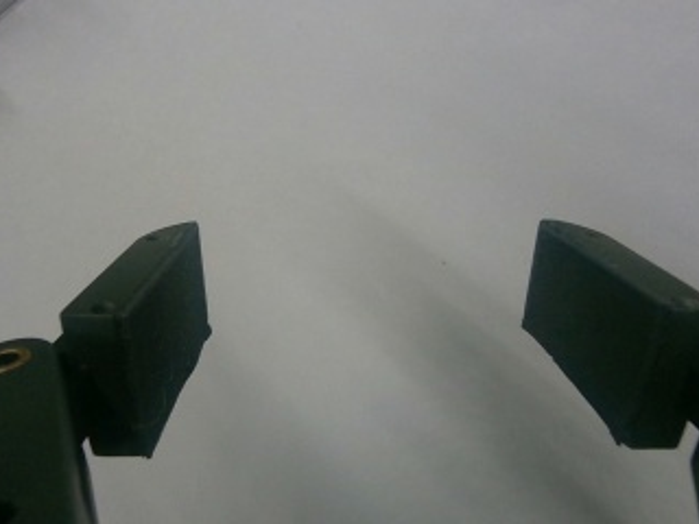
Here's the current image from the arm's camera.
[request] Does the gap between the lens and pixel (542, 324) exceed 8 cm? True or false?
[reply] True.
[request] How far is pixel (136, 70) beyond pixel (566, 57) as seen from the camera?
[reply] Estimated 5.6 cm.
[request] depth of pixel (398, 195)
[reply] It's roughly 17.0 cm from the lens.
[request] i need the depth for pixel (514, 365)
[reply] I'd estimate 13.8 cm.
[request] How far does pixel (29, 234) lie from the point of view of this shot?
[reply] I'd estimate 20.5 cm.
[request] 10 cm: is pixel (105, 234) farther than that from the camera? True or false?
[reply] True.
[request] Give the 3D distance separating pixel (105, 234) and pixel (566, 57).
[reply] Roughly 19.4 cm in a straight line.
